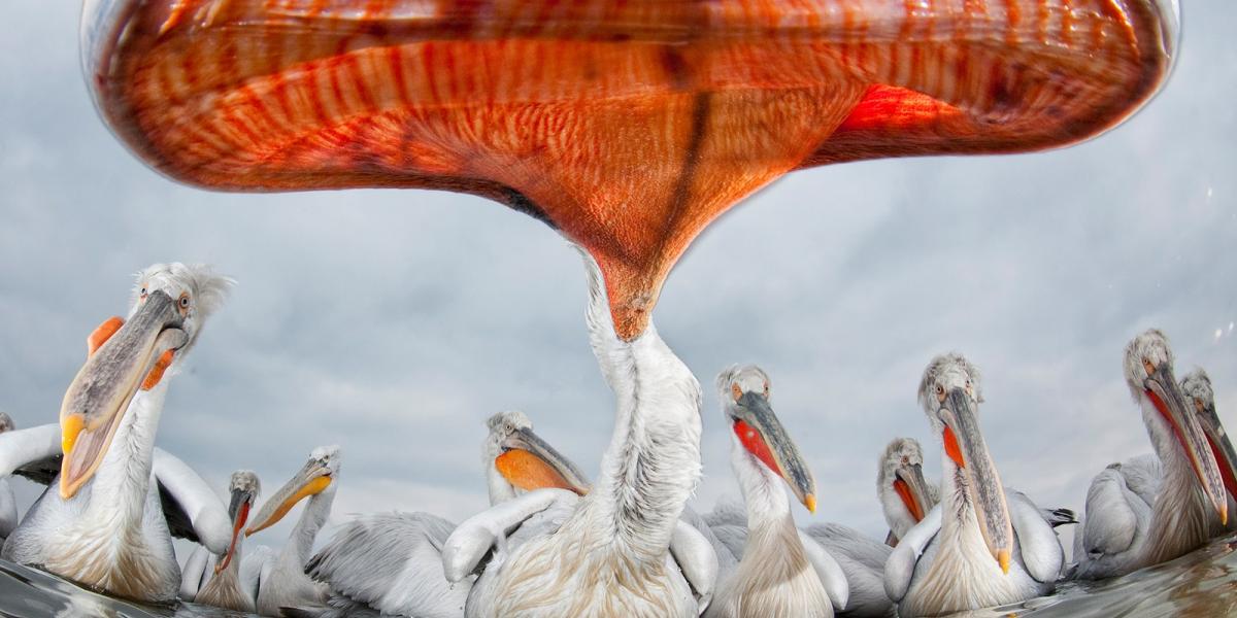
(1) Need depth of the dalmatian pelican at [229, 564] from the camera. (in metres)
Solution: 4.26 m
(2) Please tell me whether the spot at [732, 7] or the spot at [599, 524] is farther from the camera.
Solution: the spot at [599, 524]
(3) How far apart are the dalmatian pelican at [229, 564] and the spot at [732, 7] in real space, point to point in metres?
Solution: 3.51 m
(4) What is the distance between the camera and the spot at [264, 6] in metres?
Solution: 1.72 m
